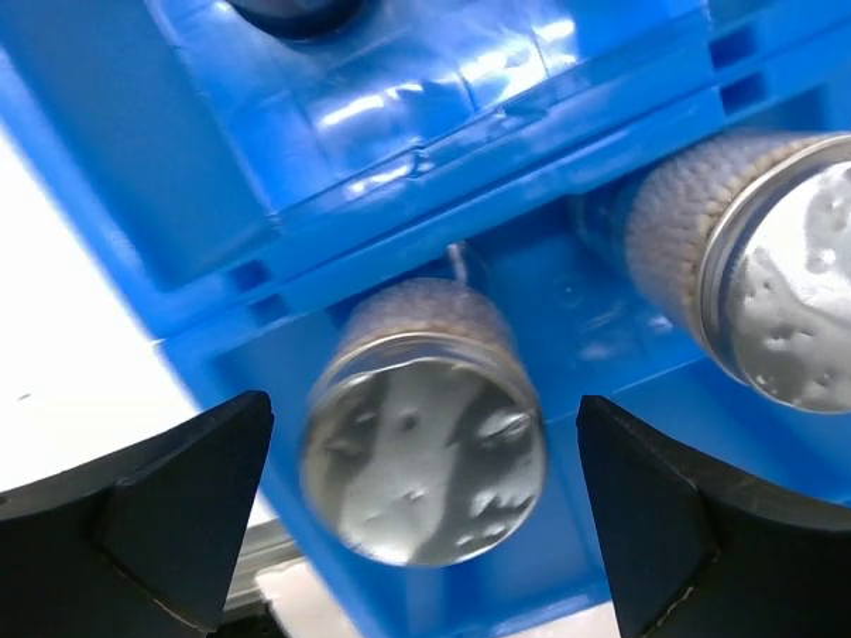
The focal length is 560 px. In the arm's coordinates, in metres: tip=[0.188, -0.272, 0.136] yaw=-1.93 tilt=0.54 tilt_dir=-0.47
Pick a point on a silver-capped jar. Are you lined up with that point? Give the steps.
Silver-capped jar: pixel (422, 473)
Where the gripper would land: (421, 406)
Gap right in the picture ≈ 0.000 m
Gap up in the picture ≈ -0.002 m
Picture right, in the arm's axes = (cos(yaw), sin(yaw)) = (cos(-1.93), sin(-1.93)) = (-0.352, -0.936)
Picture up, in the arm's axes = (-sin(yaw), cos(yaw)) = (0.936, -0.352)
Move = gap right × picture right + gap up × picture up = 0.000 × (-0.352, -0.936) + (-0.002) × (0.936, -0.352) = (-0.002, 0.001) m
New position = tip + move = (0.188, -0.272) + (-0.002, 0.001) = (0.186, -0.271) m
Distance to move = √((-0.002)² + 0.001²) = 0.002 m
Lined up (within 0.02 m)? 0.002 < 0.02, so yes
